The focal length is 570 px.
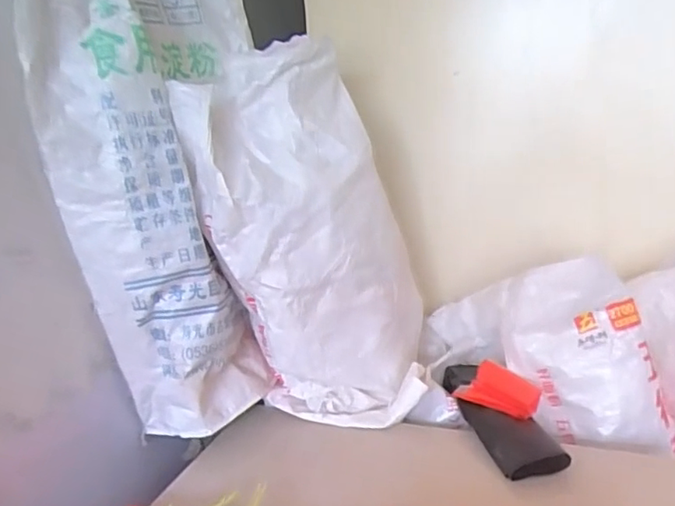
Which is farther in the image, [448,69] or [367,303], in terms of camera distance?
[448,69]

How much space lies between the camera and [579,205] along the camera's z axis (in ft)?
4.216

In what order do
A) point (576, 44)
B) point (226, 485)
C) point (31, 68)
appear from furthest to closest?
point (576, 44) > point (226, 485) > point (31, 68)

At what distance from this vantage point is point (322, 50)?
1015mm

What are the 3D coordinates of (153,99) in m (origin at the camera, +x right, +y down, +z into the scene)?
(-0.278, -0.234, 0.892)

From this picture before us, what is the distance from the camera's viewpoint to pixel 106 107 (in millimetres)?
863

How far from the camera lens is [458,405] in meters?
1.013

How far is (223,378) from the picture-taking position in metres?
1.018

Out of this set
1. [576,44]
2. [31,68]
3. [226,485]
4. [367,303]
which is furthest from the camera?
[576,44]

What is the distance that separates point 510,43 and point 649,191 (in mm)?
460

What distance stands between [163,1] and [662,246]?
115.3 cm

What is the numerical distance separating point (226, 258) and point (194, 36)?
1.391 feet

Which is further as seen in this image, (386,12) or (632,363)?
(386,12)

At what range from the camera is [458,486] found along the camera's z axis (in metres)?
0.867

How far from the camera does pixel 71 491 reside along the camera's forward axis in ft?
2.968

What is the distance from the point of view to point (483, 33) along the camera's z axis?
1.213 m

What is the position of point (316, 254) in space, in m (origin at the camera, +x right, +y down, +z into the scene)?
(-0.035, 0.002, 0.973)

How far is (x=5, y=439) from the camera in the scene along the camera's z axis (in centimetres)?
81.5

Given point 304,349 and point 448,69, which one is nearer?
point 304,349

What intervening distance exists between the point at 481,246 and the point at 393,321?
14.70 inches

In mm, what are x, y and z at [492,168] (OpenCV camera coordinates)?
(358, -195, 1296)

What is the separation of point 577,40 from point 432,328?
2.303 ft

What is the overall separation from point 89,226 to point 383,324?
0.517m
